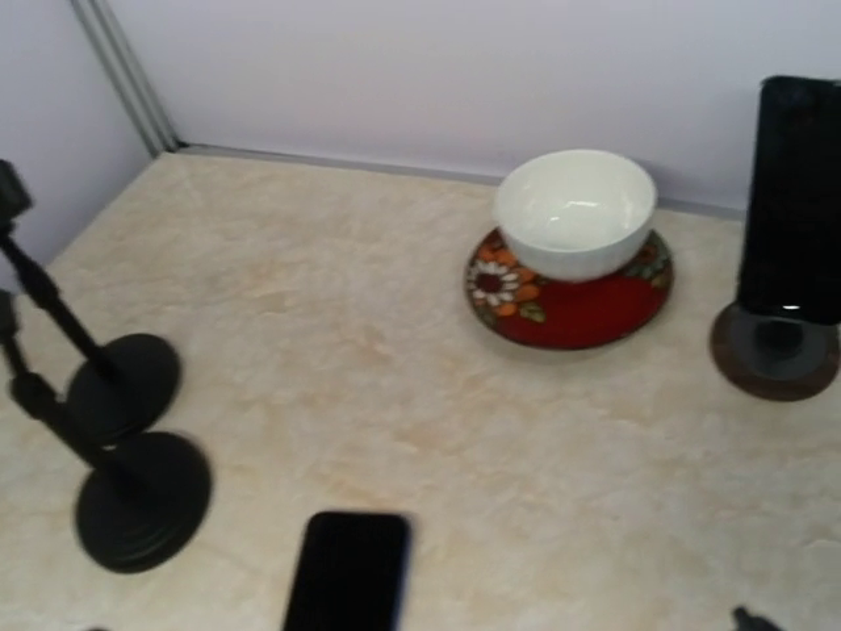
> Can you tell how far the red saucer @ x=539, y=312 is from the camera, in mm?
502 millimeters from the camera.
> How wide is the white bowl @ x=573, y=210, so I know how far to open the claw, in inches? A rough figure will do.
4 inches, roughly.
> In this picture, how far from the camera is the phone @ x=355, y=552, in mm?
The phone @ x=355, y=552 sits about 402 millimeters away.
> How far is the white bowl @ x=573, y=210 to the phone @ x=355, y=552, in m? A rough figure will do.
Roughly 0.31 meters in a straight line.
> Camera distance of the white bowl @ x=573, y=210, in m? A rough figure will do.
Its depth is about 0.52 meters.
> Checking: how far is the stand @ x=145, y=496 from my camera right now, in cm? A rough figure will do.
I'd estimate 45 centimeters.
